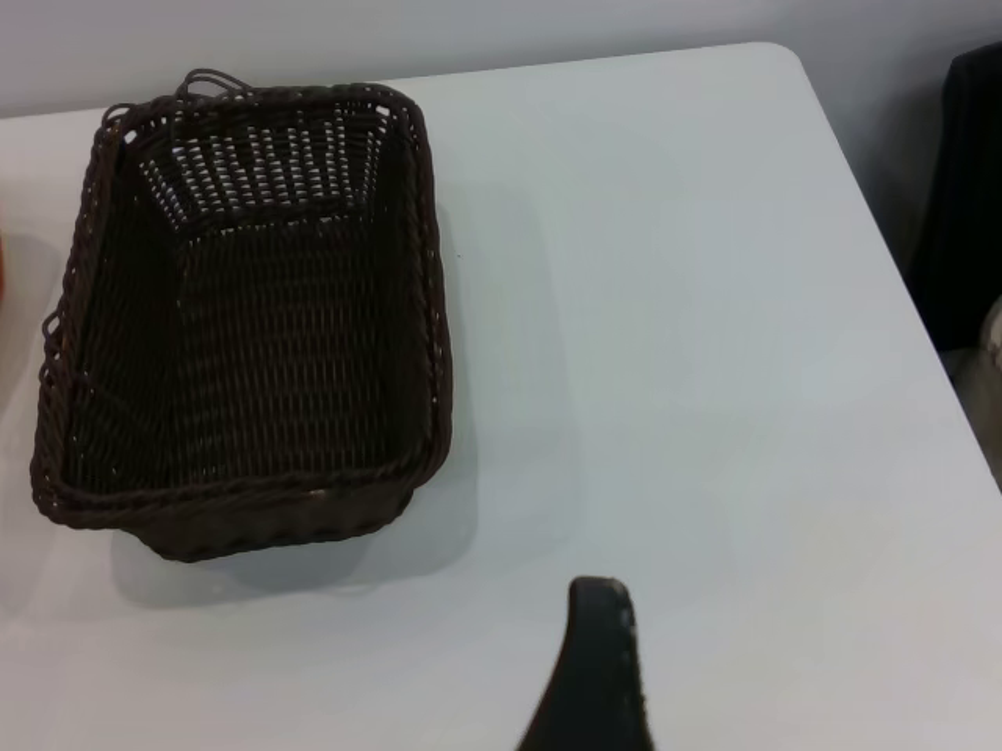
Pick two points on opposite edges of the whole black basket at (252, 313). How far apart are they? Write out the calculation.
Real size ≈ 20.1 cm
Edge pixels: (58, 304), (448, 338)
Size in the image = √((448 − 58)² + (338 − 304)²) = 391 px
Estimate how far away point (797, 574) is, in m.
0.493
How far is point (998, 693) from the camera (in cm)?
45.8
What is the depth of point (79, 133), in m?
0.689
